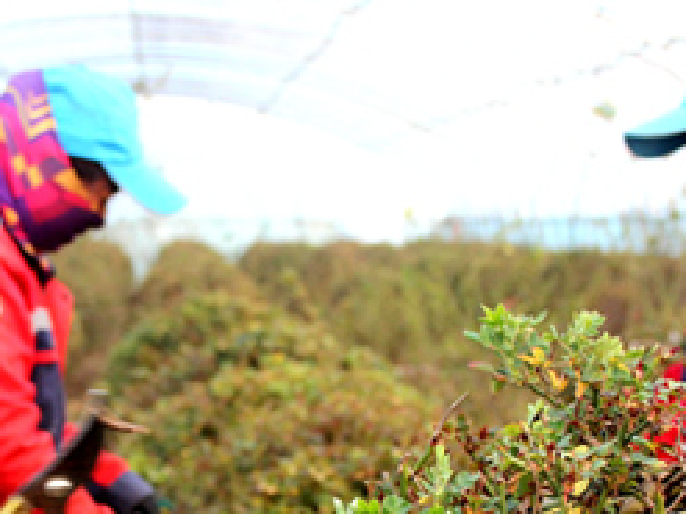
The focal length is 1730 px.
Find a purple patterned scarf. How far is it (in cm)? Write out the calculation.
Pixel: (29, 170)
Edge pixels: (6, 84), (51, 273)
Size in the image = √((51 − 6)² + (273 − 84)²) = 194 px
Real size ≈ 27.6 cm
Depth = focal length × real size ÷ size in the image = 1730 × 27.6 ÷ 194 = 246.1 cm
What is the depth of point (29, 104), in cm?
247.5
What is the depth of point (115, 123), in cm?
248.3
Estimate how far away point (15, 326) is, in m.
2.339
